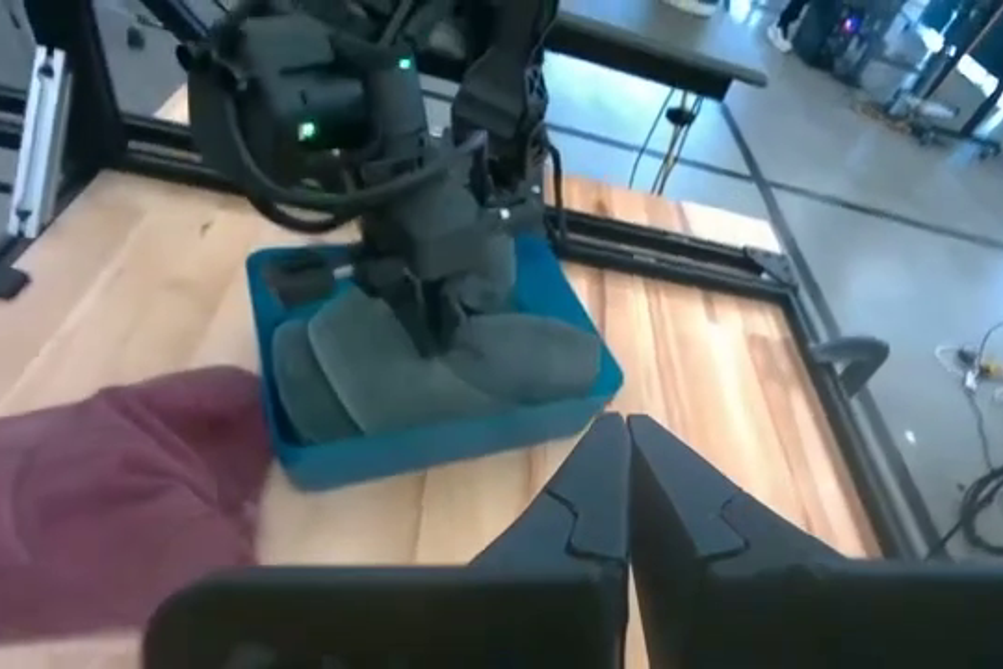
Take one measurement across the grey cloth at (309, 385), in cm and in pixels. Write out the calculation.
True size ≈ 3.1 cm
Endpoints: (281, 399), (326, 377)
Size in the image = √((326 − 281)² + (399 − 377)²) = 50 px
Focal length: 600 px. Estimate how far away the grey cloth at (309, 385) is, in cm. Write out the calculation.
Depth = focal length × true size / size in the image = 600 × 3.1 / 50 = 37.2 cm
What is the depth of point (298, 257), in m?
0.375
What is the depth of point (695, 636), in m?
0.064
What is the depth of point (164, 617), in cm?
3.5
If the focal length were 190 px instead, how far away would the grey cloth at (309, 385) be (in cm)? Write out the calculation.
Depth = focal length × true size / size in the image = 190 × 3.1 / 50 = 11.8 cm
